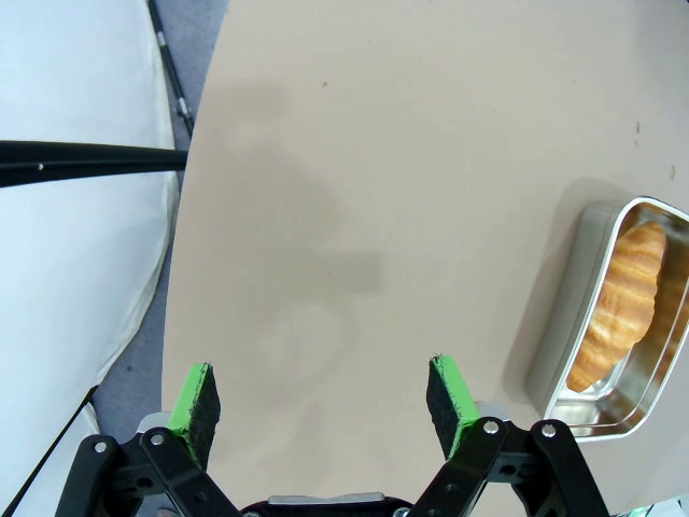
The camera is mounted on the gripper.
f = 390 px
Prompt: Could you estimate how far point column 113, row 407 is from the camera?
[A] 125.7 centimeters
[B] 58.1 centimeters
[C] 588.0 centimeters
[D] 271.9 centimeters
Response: [A]

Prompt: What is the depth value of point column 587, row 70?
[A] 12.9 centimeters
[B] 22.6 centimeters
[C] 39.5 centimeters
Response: [B]

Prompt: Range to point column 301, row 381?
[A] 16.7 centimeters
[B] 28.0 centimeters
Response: [B]

